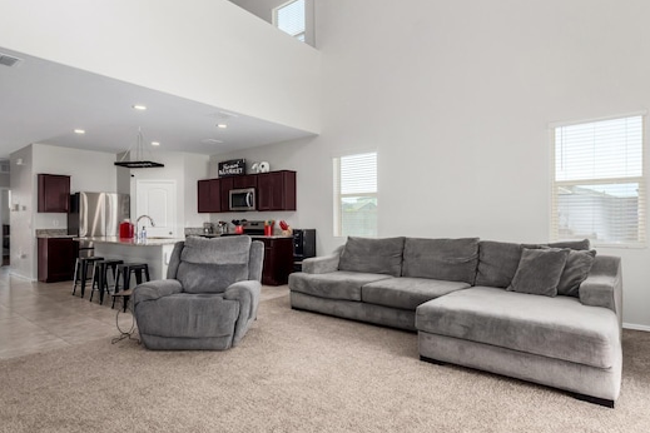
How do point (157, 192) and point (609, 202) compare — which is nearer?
point (609, 202)

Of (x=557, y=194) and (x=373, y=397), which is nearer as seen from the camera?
(x=373, y=397)

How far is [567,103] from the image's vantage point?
14.5ft

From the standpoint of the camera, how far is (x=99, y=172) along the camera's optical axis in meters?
8.81

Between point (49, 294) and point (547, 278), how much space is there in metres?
6.84

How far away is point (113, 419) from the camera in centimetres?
229

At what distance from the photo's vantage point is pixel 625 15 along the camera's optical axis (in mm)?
4054

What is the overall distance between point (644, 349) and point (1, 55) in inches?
247

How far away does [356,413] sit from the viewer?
91.2 inches

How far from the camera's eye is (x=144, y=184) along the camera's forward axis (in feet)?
29.2

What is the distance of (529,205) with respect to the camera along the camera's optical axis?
468 cm

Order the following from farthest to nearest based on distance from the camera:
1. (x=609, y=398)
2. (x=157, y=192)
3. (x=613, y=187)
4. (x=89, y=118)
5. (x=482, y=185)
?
(x=157, y=192)
(x=89, y=118)
(x=482, y=185)
(x=613, y=187)
(x=609, y=398)

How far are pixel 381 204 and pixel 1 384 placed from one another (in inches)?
186

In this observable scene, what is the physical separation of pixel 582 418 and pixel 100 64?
5.01 meters

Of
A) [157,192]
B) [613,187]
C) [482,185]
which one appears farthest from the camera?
[157,192]

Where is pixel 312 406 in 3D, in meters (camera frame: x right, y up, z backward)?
(-0.07, -1.16, -2.42)

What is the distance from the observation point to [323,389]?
104 inches

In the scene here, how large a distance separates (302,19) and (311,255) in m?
4.38

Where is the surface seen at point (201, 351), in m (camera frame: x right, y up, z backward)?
(-1.05, -1.14, -3.42)

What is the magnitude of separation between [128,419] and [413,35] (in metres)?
5.62

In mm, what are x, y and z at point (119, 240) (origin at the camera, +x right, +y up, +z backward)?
(-2849, -342, -5671)

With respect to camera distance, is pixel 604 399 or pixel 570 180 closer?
pixel 604 399

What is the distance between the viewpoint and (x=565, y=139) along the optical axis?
4484 mm
